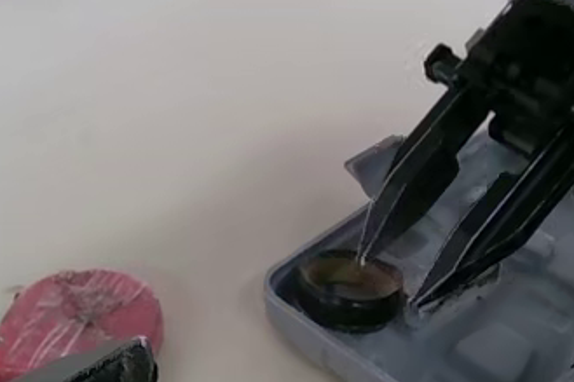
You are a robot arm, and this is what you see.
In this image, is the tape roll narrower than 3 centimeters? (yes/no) no
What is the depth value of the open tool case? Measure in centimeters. About 24.7 centimeters.
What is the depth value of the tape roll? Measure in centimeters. Approximately 26.2 centimeters.
